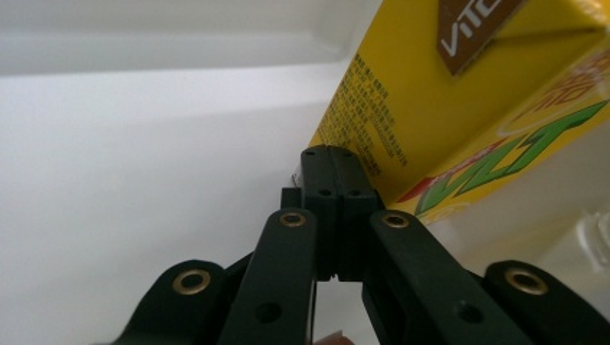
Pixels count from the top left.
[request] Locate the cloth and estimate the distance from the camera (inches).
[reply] The camera can't see the cloth from here.
